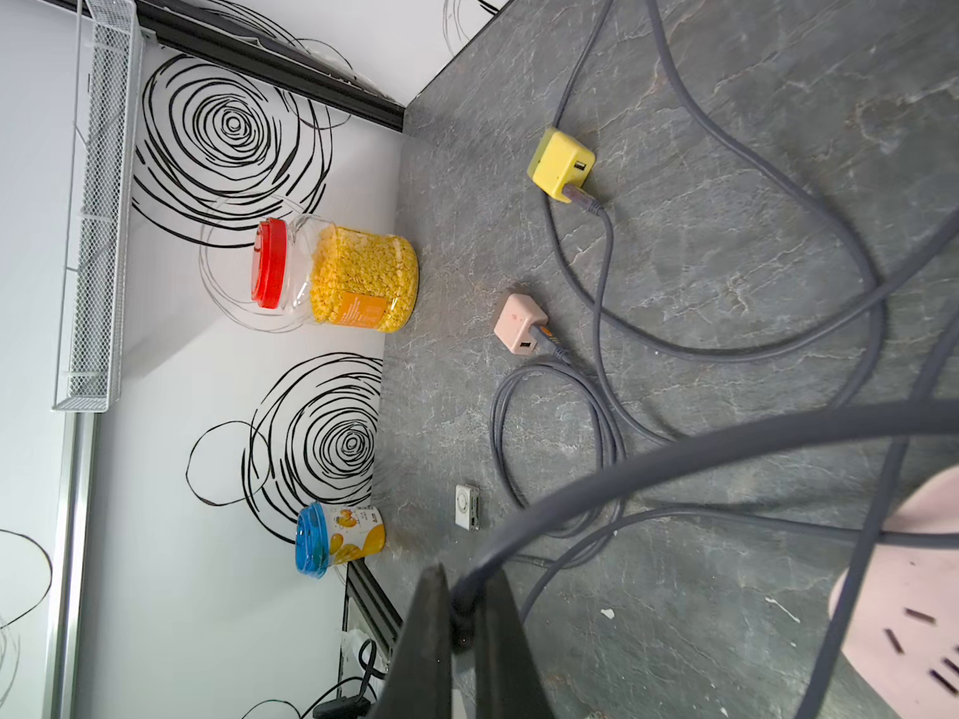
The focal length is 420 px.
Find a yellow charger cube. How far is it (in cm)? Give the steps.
Pixel: (561, 164)
Endpoints: (535, 152), (584, 180)
Span in the image = √((584 − 535)² + (180 − 152)²) = 56 px
Real span ≈ 4.7 cm
Depth = focal length × real span ÷ span in the image = 420 × 4.7 ÷ 56 = 35.2 cm
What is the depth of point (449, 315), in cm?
52.4
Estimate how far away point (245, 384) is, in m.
0.661
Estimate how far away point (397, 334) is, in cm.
65.9
